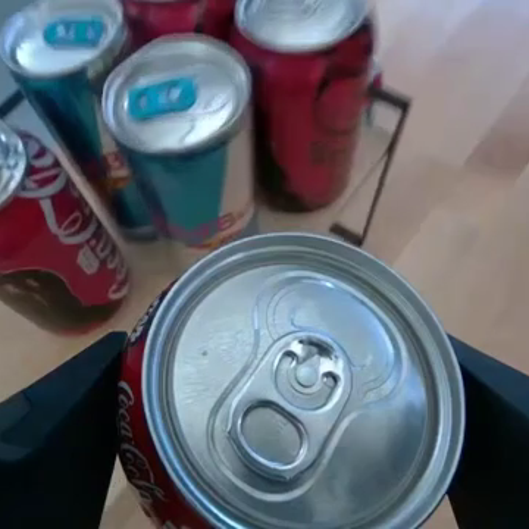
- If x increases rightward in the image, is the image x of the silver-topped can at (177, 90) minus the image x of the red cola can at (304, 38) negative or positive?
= negative
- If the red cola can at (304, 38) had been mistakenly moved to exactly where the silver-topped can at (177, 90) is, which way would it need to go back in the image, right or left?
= right
